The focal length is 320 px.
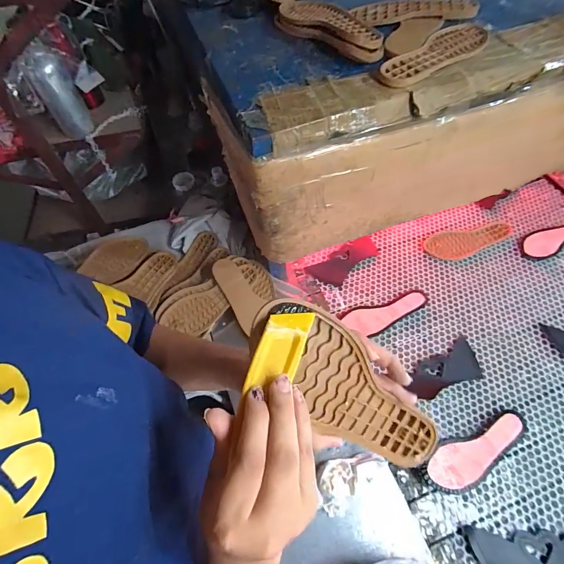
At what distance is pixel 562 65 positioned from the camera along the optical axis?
53.8 cm

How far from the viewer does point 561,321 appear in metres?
0.745

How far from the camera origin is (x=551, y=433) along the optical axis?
628mm

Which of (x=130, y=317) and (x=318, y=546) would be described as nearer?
(x=130, y=317)

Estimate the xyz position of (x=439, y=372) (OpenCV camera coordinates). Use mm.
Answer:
(335, 191, 689)

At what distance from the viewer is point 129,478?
0.698ft

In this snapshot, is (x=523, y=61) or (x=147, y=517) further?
(x=523, y=61)

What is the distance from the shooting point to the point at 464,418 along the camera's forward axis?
2.135ft

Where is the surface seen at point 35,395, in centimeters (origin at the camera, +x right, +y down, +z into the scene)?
(-14.3, 6.6, 18.8)

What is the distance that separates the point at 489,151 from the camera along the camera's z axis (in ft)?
2.073

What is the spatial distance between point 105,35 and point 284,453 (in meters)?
1.423

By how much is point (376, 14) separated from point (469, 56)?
0.223 meters

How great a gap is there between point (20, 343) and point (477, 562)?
0.721 meters

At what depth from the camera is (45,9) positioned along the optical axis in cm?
64.0

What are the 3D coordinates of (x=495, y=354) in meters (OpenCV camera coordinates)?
(0.472, 0.161, 0.716)

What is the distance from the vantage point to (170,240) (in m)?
0.869

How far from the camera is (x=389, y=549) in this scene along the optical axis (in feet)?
1.740

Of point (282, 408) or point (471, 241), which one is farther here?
point (471, 241)

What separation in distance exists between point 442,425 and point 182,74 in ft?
4.462

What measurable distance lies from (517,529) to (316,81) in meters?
0.831

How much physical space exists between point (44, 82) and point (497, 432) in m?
1.236

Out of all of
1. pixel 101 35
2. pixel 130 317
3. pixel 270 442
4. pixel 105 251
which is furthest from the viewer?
pixel 101 35

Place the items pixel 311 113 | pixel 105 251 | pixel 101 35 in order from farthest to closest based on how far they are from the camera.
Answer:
pixel 101 35 → pixel 105 251 → pixel 311 113
